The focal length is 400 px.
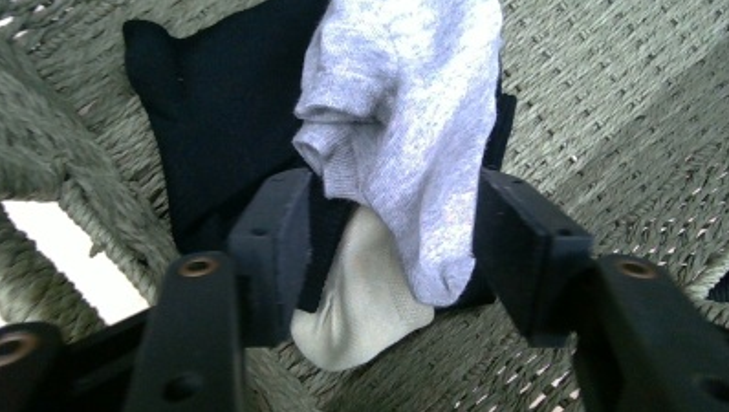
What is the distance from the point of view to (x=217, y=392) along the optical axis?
0.164ft

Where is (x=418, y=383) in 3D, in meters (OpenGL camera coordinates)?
(0.027, -0.090, -0.201)

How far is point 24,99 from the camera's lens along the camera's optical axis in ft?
0.463

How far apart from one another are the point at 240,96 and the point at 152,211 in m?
0.065

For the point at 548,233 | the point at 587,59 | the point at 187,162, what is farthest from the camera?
the point at 587,59

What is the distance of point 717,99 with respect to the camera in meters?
0.225

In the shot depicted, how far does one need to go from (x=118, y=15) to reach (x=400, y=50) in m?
0.144

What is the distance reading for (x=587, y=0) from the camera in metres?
0.218

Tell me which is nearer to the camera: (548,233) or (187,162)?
(548,233)

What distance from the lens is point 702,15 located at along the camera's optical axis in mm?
226

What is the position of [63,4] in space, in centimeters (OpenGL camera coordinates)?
(-13.1, 8.8, -17.1)

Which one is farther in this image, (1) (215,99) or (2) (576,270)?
(1) (215,99)

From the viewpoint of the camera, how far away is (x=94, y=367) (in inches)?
2.50

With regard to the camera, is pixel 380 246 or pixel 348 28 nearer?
pixel 348 28

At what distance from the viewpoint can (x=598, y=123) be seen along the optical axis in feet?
0.711

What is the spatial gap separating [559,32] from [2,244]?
0.248m

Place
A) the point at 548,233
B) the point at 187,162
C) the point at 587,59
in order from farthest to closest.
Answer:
the point at 587,59 > the point at 187,162 > the point at 548,233

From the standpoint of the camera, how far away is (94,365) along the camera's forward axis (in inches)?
2.50

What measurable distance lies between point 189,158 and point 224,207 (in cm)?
2.6

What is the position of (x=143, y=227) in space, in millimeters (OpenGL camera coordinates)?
(-83, -8, -150)

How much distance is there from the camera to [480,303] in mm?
192

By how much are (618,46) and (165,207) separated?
25.2 centimetres

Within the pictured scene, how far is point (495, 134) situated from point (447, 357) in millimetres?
116
